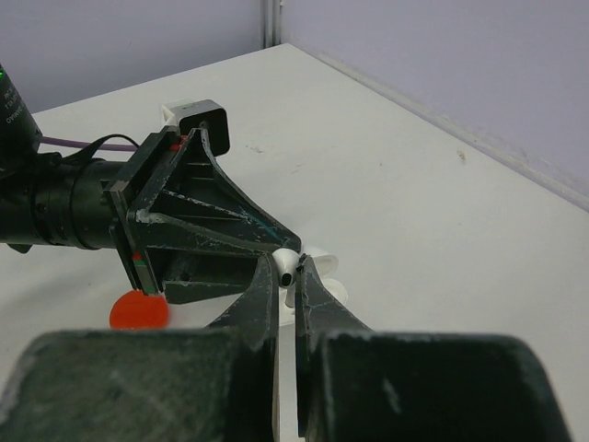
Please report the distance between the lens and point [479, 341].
3.4 cm.
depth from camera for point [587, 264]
39.1 cm.
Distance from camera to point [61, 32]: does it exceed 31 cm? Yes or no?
Yes.
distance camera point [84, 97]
61.0 cm.
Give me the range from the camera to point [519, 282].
37.1 cm.
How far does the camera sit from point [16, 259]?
35.6 cm.
